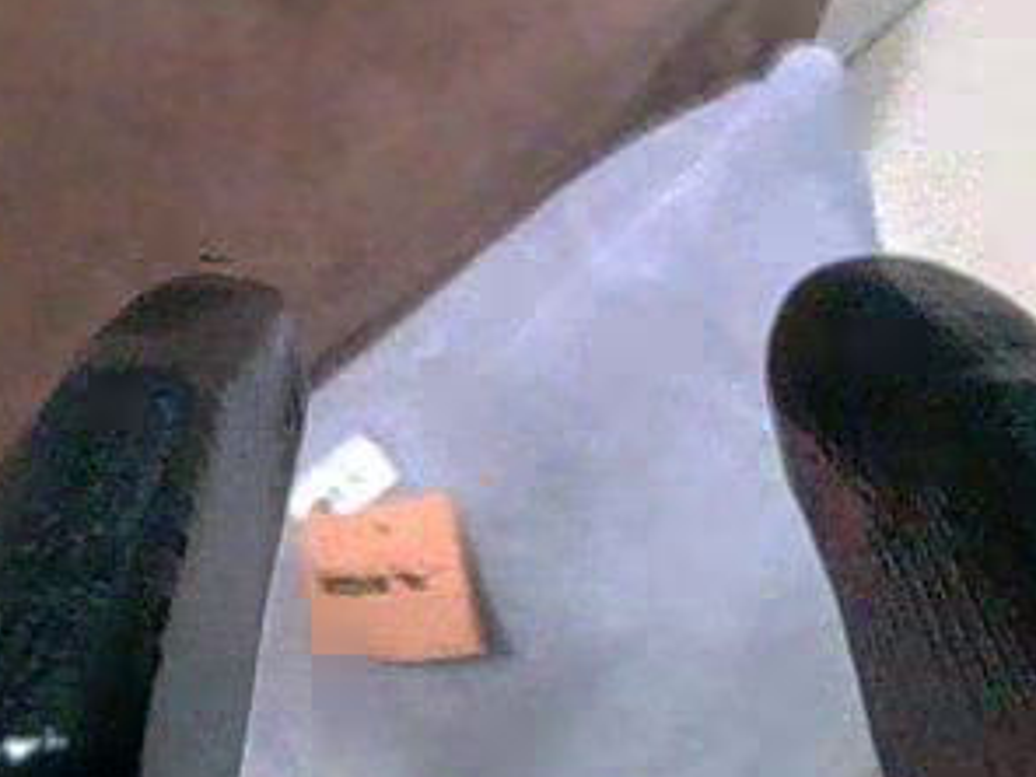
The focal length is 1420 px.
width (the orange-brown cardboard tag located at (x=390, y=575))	4.4 centimetres
